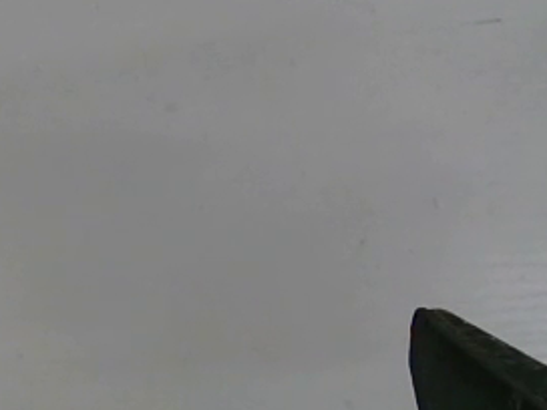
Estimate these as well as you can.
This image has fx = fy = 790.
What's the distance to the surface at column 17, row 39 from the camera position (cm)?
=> 42.0 centimeters
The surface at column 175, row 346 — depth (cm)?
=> 34.1 centimeters
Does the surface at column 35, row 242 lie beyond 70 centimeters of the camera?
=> nope
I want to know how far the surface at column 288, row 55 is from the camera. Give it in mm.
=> 378 millimeters
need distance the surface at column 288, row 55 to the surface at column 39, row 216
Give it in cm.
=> 14.4 centimeters
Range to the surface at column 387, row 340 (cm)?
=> 32.3 centimeters
